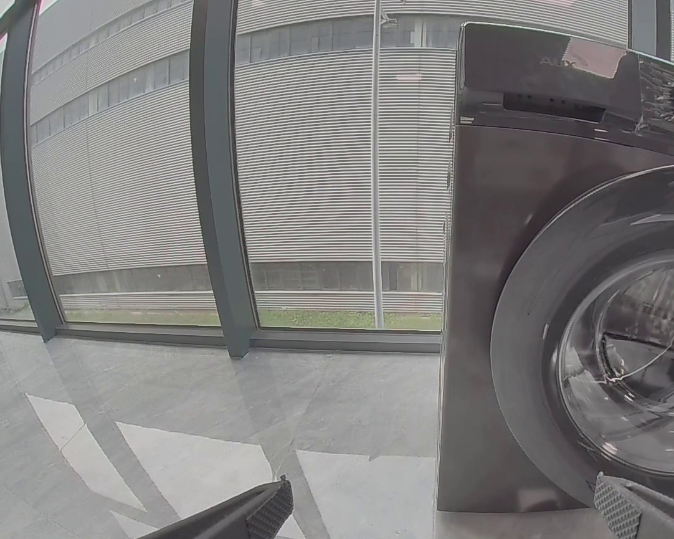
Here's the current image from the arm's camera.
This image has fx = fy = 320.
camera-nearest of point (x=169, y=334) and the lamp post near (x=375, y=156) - The lamp post near (x=375, y=156).
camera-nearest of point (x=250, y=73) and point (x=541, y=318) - Point (x=541, y=318).
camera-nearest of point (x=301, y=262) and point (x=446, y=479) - Point (x=446, y=479).
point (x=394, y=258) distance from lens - 118 cm.
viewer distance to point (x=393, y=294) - 122 cm.
